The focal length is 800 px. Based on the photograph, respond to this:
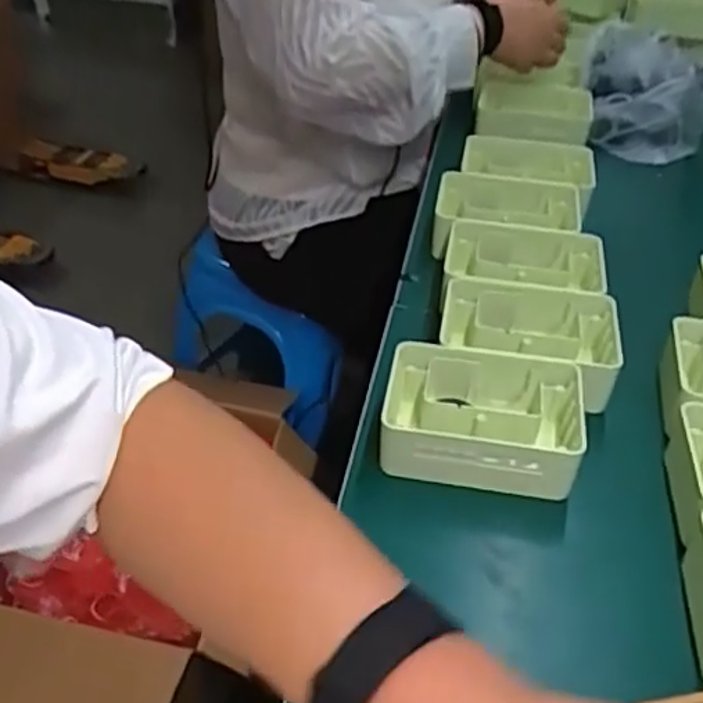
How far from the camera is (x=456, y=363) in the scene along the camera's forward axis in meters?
0.633

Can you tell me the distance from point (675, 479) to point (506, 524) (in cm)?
12.6

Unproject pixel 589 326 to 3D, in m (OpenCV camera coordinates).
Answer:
(0.205, -0.020, 0.704)

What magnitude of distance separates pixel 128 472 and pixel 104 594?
69.3 centimetres

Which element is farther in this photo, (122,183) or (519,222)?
(122,183)

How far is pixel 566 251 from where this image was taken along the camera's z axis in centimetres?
77.9

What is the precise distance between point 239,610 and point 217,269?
1.027m

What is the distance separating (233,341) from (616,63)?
732mm

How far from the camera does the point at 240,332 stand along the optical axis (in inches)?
54.68

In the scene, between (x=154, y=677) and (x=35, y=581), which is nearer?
(x=154, y=677)

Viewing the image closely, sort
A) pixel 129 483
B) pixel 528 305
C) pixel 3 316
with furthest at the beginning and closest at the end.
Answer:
pixel 528 305
pixel 129 483
pixel 3 316

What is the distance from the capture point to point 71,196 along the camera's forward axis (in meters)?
2.439

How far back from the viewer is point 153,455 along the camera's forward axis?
0.368 metres

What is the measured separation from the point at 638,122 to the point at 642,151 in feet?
0.117

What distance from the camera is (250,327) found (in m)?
1.367

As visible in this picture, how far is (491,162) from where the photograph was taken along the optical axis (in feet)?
3.052

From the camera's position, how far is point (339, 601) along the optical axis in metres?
0.340

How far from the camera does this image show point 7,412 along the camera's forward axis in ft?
1.049

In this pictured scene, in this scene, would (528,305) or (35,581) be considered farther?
(35,581)

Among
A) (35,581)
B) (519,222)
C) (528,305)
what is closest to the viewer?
(528,305)

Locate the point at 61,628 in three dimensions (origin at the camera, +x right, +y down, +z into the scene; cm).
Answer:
(-33.4, 32.0, 89.4)

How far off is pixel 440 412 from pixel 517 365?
7.7cm

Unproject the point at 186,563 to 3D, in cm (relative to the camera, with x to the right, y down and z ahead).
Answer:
(-7.7, 10.0, 36.8)
